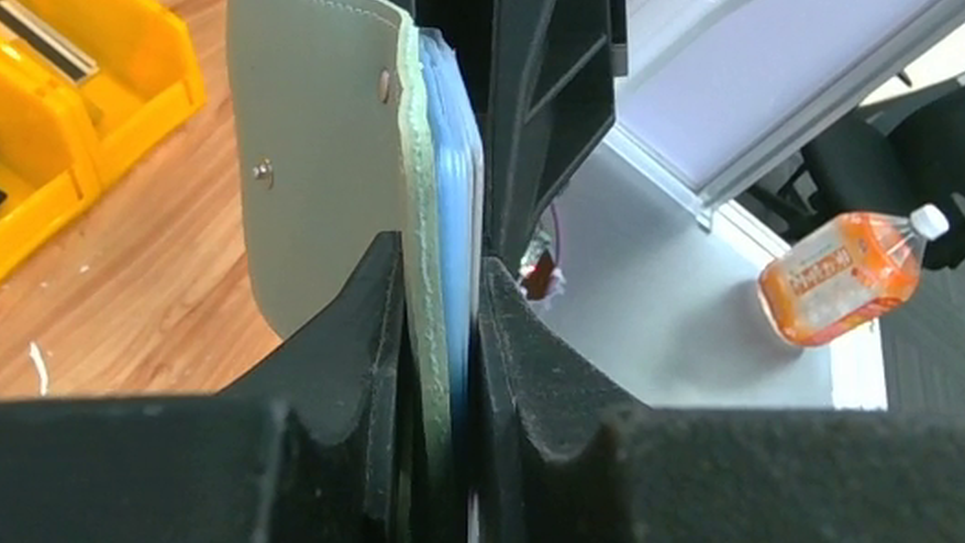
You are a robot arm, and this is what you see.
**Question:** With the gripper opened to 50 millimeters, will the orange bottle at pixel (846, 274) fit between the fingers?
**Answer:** no

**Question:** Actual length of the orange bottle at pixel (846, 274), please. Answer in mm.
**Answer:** about 201 millimeters

